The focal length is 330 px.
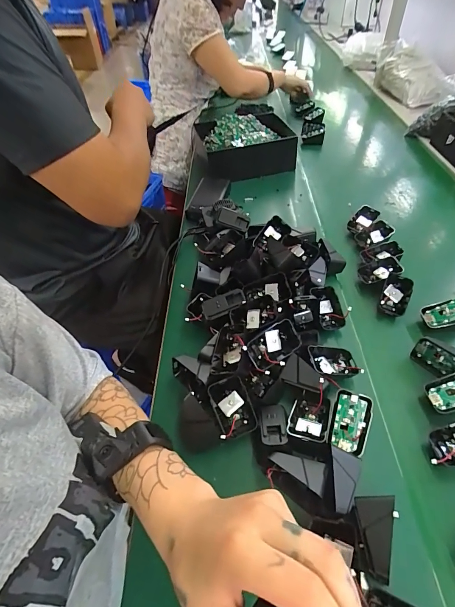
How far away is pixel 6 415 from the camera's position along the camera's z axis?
0.684 ft

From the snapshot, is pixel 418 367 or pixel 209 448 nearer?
pixel 209 448

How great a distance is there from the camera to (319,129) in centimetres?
99.7

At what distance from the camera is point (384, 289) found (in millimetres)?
535

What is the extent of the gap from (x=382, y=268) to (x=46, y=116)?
539mm

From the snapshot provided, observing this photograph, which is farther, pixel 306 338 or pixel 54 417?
pixel 306 338

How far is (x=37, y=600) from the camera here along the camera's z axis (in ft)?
0.655

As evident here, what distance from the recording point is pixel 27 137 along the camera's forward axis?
16.49 inches

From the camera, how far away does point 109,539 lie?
0.313m

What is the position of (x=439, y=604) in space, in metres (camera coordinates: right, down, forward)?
(0.199, 0.282, 0.295)

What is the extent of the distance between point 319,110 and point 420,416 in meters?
1.078

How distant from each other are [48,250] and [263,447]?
19.37 inches

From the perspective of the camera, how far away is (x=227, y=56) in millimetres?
1054

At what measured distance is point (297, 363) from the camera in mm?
419

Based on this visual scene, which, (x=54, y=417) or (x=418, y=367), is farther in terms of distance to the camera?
(x=418, y=367)

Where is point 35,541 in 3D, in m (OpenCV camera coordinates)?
(-0.112, 0.140, 0.201)

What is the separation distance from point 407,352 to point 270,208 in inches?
17.50

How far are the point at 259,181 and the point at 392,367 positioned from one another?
567 mm

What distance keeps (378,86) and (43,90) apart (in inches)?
56.10

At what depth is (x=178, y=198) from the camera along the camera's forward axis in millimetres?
1411

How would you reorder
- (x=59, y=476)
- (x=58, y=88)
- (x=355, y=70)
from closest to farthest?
(x=59, y=476)
(x=58, y=88)
(x=355, y=70)

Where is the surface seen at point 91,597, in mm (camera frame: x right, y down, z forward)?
(-110, 242, 278)

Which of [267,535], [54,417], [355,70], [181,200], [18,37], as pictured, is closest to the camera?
[267,535]
